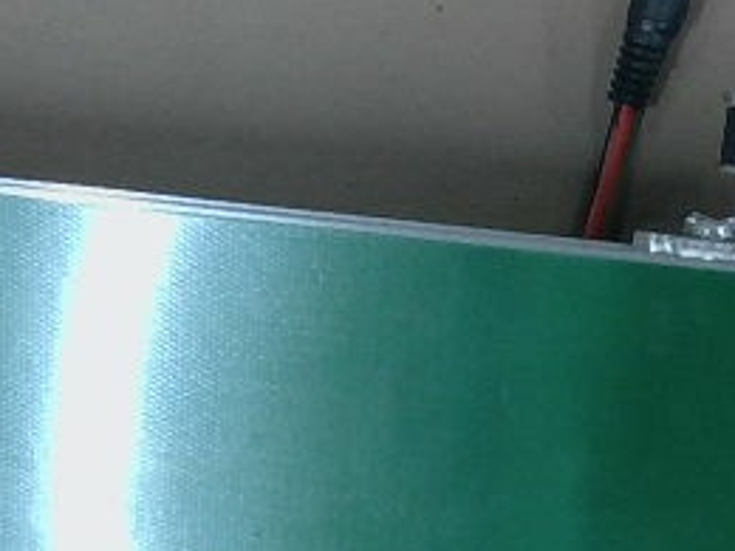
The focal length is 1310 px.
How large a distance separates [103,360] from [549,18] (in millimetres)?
115

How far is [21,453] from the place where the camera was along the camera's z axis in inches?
8.93

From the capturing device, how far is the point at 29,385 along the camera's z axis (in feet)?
0.740

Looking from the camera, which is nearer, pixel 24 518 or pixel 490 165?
pixel 24 518

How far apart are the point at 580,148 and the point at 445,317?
77 millimetres

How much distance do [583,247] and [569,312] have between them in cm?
1.0

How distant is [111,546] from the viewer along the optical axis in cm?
22.4

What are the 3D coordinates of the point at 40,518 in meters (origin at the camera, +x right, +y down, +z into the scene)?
(-0.056, 0.042, 0.227)

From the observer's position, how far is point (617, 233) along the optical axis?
26.9 centimetres

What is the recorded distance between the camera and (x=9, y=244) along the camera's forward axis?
0.735ft

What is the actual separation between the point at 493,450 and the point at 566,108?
0.090m

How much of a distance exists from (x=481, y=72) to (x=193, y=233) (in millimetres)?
84

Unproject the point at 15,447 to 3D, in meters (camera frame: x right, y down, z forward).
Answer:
(-0.060, 0.030, 0.227)

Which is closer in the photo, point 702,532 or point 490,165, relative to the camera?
point 702,532

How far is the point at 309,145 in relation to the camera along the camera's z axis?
0.282m

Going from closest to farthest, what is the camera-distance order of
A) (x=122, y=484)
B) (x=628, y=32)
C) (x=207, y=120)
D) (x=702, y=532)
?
(x=702, y=532) → (x=122, y=484) → (x=628, y=32) → (x=207, y=120)

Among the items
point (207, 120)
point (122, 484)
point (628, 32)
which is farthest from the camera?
point (207, 120)

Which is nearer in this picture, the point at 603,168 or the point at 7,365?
the point at 7,365

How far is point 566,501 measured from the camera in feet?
0.675

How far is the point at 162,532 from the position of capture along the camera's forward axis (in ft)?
0.728

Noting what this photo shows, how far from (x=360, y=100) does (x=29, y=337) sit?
0.297 ft

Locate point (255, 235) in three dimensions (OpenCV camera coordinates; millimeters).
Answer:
(-18, -6, 214)

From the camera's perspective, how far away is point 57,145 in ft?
0.966
